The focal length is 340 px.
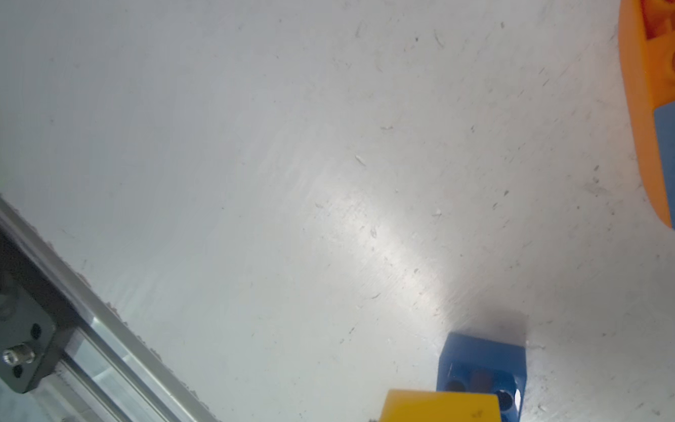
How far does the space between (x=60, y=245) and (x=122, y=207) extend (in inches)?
2.02

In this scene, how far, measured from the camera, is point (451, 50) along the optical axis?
0.113 m

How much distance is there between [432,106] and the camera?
0.388 ft

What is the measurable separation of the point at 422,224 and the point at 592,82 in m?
0.070

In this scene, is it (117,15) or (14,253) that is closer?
(117,15)

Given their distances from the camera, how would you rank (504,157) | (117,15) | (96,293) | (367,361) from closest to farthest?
(504,157), (367,361), (117,15), (96,293)

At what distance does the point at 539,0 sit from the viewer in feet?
0.326

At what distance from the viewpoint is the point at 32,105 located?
20.5cm

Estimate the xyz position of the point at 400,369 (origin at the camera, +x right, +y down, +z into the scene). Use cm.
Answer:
(2.8, 6.3, 13.8)

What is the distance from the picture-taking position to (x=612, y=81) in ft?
0.302

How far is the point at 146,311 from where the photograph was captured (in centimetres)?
19.9

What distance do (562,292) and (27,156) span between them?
258mm

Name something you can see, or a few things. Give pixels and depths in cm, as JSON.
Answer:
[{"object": "loose blue brick", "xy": [482, 378], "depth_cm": 10.6}]

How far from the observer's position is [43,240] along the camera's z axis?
22.1cm

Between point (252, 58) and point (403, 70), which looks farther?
point (252, 58)

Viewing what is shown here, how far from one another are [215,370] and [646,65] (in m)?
0.210

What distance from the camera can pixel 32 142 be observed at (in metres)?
0.210

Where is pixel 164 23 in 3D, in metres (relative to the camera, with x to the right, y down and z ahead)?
(-0.066, -0.069, 0.164)
